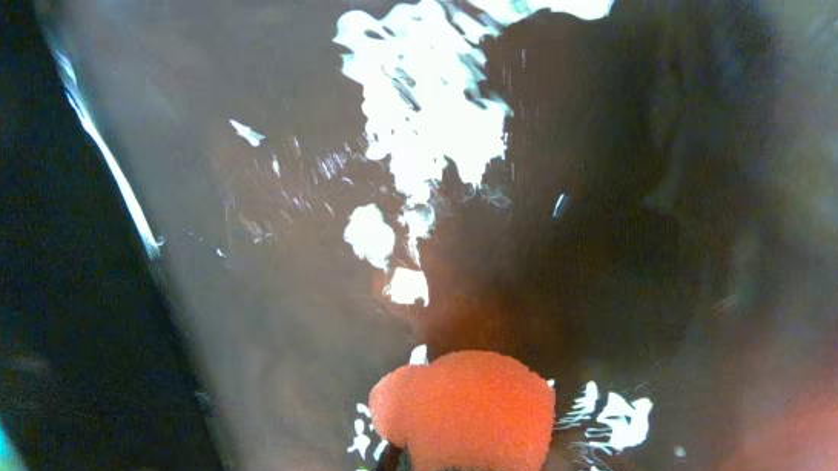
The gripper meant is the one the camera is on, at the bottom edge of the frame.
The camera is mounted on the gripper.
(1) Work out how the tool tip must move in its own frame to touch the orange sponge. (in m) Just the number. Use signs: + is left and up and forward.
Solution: [-0.008, +0.018, -0.014]
